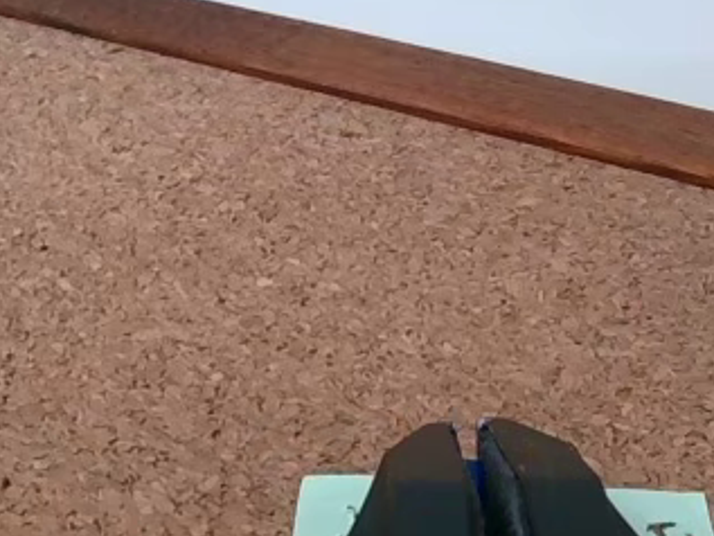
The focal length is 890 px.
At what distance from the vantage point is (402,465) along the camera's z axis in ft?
0.279

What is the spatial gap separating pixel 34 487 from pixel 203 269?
0.042 m

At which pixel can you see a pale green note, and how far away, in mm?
(670, 528), 102 mm

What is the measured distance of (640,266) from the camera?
134 mm

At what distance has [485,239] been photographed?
14.0 centimetres

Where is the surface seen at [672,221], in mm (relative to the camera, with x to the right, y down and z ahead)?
(50, -7, 141)

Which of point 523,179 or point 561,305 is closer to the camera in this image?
point 561,305

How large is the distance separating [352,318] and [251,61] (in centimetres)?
6.8

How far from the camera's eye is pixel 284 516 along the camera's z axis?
106 millimetres

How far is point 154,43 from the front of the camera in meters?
0.181

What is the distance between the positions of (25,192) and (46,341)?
0.113 feet

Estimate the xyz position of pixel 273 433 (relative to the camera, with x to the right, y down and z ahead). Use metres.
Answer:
(-0.011, 0.022, 0.115)

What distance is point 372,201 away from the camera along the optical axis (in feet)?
0.482

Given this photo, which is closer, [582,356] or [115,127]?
[582,356]

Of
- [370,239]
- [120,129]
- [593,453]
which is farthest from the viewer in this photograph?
[120,129]

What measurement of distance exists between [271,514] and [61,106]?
0.318 ft

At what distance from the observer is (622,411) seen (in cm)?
11.5

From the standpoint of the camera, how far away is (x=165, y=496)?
10.9cm
